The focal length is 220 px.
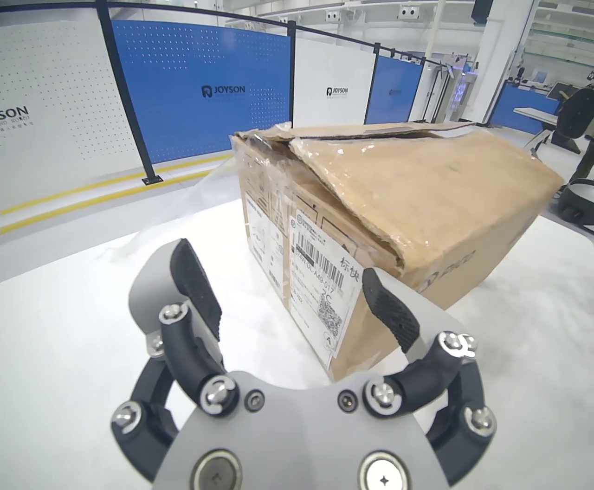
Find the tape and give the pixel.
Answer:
[324, 148]

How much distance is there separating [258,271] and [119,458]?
0.711ft

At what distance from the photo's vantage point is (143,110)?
1.56m

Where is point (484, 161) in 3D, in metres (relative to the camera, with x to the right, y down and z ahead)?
(0.176, -0.081, 0.204)

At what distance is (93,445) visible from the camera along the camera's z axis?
0.515ft

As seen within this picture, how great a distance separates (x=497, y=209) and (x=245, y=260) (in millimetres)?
284

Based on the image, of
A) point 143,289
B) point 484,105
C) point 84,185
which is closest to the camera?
point 143,289

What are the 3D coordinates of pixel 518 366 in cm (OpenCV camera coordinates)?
(23.7, 13.3, 22.1)

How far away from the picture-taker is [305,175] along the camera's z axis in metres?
0.15

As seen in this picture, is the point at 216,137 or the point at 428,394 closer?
the point at 428,394

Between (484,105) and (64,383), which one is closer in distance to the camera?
(64,383)

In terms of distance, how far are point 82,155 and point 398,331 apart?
7.241ft

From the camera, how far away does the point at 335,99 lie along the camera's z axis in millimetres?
2673

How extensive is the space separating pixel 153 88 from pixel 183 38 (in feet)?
1.36

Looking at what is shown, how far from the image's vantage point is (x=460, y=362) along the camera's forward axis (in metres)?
0.07

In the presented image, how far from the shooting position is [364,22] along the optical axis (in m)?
4.69

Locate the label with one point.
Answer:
(320, 287)

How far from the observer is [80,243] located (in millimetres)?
1222

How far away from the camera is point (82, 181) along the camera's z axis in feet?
5.07
